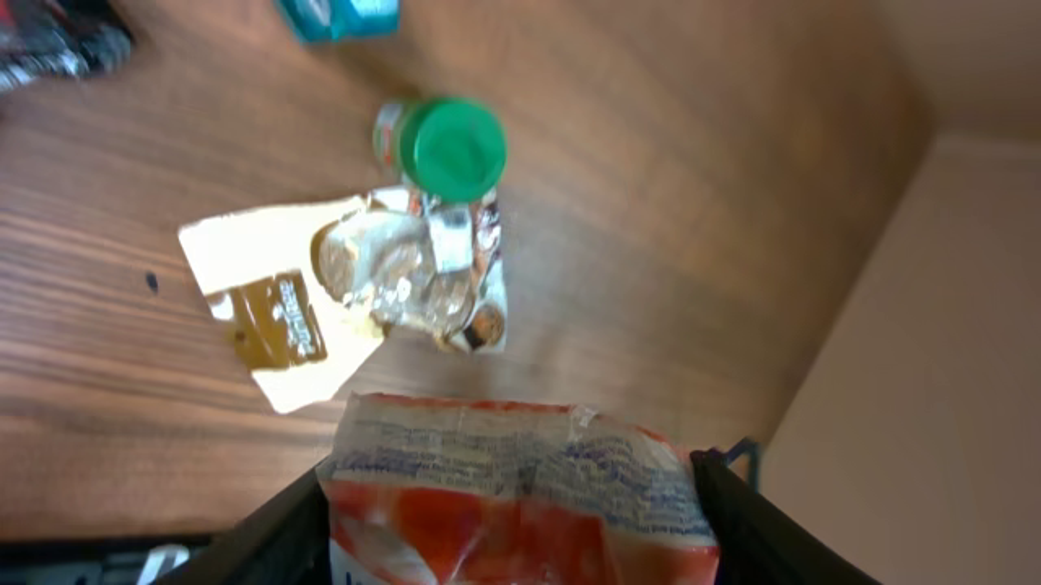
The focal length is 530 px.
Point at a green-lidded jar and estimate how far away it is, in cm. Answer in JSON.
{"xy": [439, 137], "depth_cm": 32.2}
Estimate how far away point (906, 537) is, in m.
0.742
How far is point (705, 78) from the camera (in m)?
0.542
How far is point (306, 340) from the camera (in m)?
0.370
